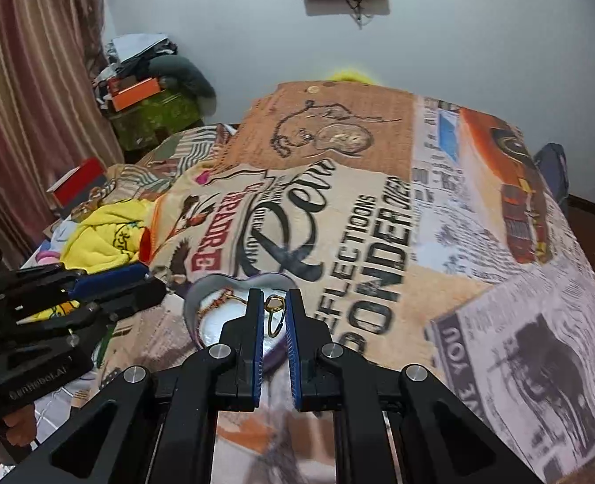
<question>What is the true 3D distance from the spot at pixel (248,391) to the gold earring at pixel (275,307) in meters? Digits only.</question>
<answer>0.080</answer>
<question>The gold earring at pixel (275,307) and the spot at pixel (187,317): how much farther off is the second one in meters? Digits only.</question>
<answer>0.066</answer>
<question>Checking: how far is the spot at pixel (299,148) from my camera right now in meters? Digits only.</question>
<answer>0.557</answer>
